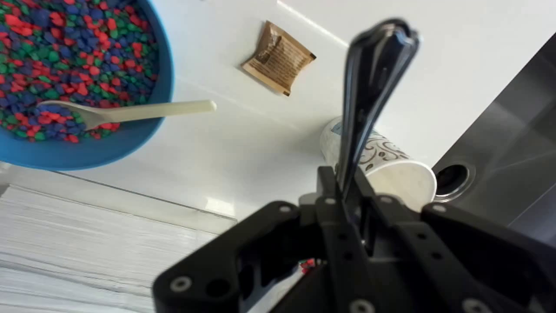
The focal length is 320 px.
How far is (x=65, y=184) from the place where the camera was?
1.114ft

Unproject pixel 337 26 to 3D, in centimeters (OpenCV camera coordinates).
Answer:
(5.3, -12.3, 29.9)

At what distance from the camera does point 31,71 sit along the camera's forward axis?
0.800ft

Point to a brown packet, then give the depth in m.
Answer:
[278, 58], 0.300 m

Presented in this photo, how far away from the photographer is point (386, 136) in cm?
38.5

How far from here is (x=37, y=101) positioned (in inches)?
9.83

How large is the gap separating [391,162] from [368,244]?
0.143 metres

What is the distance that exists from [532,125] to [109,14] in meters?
0.945

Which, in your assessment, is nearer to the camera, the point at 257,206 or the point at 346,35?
the point at 346,35

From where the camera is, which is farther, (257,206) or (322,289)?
(257,206)

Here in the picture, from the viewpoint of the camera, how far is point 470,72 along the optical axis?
35.5 centimetres

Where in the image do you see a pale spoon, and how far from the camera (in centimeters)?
(160, 111), 23.9 centimeters

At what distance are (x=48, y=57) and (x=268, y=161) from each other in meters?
0.224

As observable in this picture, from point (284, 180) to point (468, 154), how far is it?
0.635m

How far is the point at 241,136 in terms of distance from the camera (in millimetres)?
348

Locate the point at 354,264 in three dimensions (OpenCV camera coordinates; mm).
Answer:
(19, 28, 84)

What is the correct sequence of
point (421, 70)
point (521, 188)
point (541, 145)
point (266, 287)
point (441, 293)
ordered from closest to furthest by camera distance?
point (441, 293) → point (266, 287) → point (421, 70) → point (541, 145) → point (521, 188)

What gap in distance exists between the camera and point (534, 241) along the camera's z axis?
4.04 inches

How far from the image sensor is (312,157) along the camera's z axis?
382 mm
